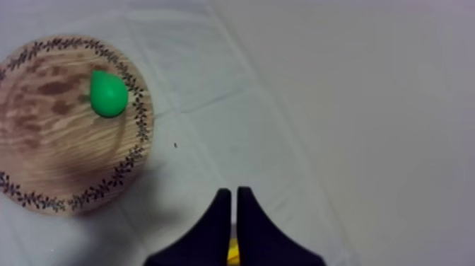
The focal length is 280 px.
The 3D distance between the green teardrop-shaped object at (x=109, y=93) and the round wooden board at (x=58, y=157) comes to 4.9 inches.
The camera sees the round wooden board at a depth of 13.3 inches.
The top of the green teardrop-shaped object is 2.2 inches above the table.
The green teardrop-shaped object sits 14.1 inches from the camera.
